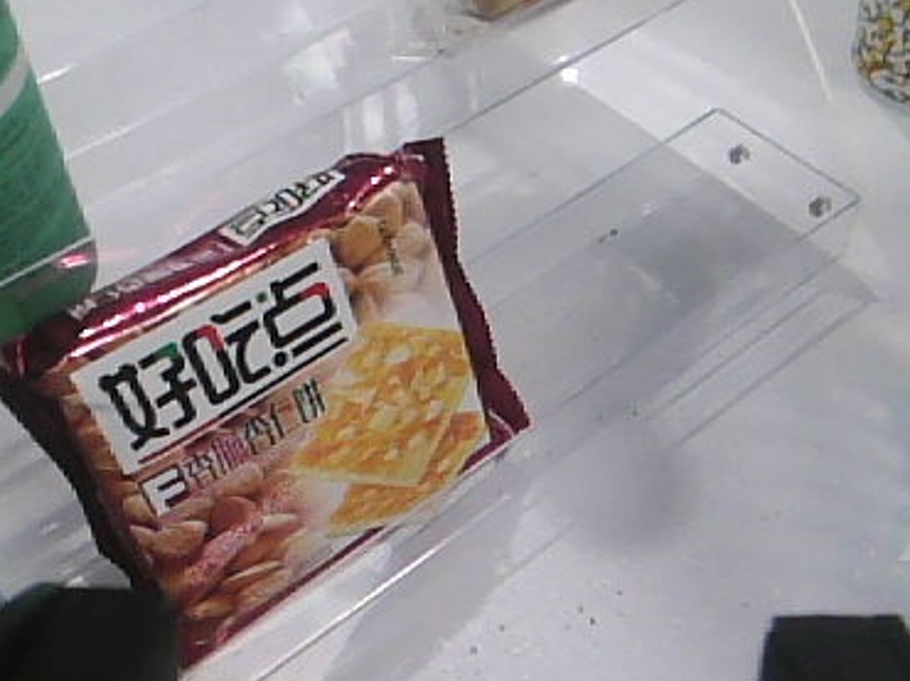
What's the minimum gripper opening that fits around the maroon-edged snack packet at [257, 399] (m)? about 0.13 m
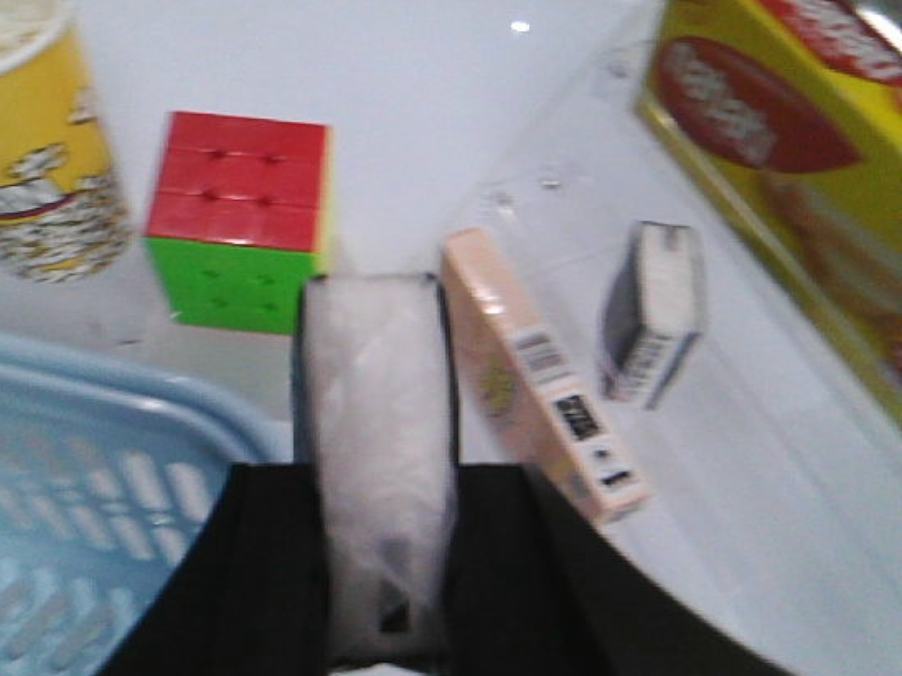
What's the minimum gripper opening that fits around the colour cube at [239, 210] (m)? about 0.09 m
